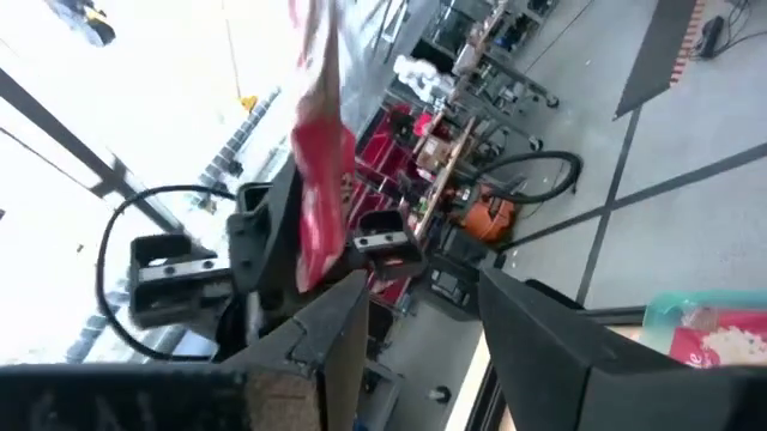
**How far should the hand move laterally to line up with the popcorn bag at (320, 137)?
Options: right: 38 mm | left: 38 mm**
left: 38 mm

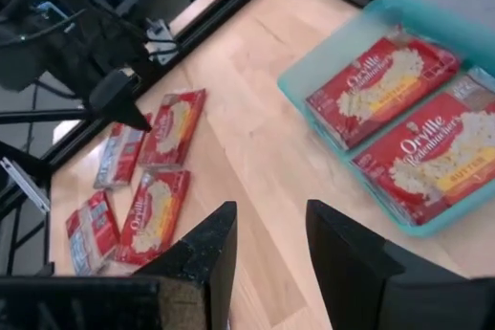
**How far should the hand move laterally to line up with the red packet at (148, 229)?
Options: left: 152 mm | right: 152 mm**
left: 152 mm

